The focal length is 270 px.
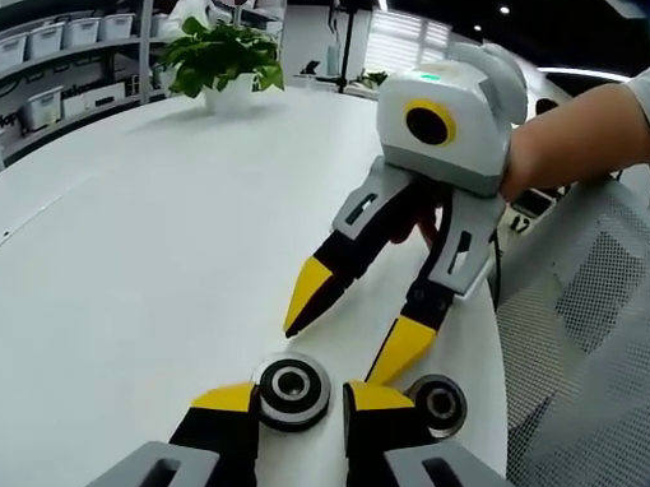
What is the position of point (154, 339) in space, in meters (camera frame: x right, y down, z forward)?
(-0.110, 0.061, 0.142)

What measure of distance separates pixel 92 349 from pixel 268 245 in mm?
172

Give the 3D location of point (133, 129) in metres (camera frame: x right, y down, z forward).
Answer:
(-0.503, -0.316, 0.538)

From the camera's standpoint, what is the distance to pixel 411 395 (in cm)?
12.7

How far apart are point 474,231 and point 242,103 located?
2.483ft

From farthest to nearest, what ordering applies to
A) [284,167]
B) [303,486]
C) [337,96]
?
1. [337,96]
2. [284,167]
3. [303,486]

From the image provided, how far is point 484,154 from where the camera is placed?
0.106 metres

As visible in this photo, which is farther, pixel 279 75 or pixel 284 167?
pixel 279 75

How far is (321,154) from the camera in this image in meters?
0.461

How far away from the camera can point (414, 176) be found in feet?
0.521

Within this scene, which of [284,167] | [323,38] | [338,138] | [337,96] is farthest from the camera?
[323,38]

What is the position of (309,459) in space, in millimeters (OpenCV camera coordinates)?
(-7, 110, 106)

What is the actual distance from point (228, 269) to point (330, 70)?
1.939 meters

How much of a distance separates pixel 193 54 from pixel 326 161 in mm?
492

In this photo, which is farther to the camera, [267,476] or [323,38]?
[323,38]

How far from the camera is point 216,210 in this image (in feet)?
0.887

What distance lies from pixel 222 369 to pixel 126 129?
0.740 metres

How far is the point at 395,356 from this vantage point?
0.120m

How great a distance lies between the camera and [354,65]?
14.711 ft

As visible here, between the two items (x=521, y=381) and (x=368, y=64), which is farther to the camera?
(x=368, y=64)

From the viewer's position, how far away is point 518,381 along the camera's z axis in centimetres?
16.7

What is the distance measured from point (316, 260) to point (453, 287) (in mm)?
80

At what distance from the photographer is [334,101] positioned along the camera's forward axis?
1184 mm
